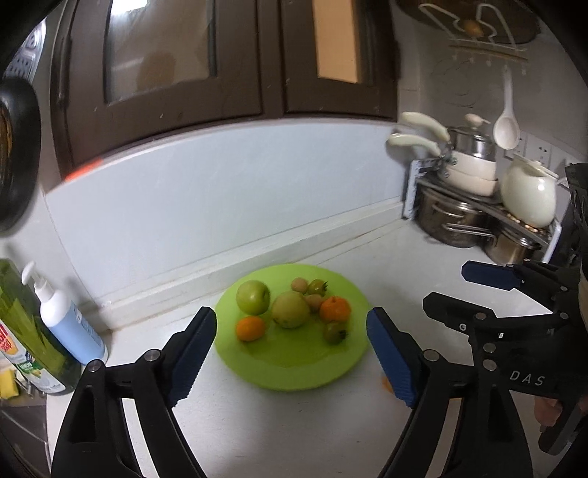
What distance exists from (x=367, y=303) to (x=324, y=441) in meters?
0.20

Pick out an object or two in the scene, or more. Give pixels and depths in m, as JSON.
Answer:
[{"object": "green apple", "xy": [253, 296], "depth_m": 0.299}, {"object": "larger pale green fruit", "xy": [290, 309], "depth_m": 0.277}]

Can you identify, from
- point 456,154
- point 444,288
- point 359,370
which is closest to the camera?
point 359,370

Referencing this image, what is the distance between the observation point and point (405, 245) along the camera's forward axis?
0.46 metres

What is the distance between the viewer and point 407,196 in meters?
0.52

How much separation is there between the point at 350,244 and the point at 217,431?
1.375 feet

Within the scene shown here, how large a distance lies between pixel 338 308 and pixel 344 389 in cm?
10.6

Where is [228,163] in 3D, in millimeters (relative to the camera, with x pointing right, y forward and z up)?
(-90, 297, 124)

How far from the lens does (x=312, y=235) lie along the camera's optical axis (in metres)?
0.43

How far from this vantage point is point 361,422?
18.2cm

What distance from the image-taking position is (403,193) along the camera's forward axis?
0.55 metres

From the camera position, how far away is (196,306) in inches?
13.50

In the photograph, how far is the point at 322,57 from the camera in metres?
0.34

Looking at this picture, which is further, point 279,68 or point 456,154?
point 456,154

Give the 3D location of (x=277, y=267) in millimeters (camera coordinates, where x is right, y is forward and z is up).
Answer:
(-23, 388, -31)

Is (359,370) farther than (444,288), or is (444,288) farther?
(444,288)

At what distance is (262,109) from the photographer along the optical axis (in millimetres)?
343

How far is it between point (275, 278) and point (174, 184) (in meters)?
0.22
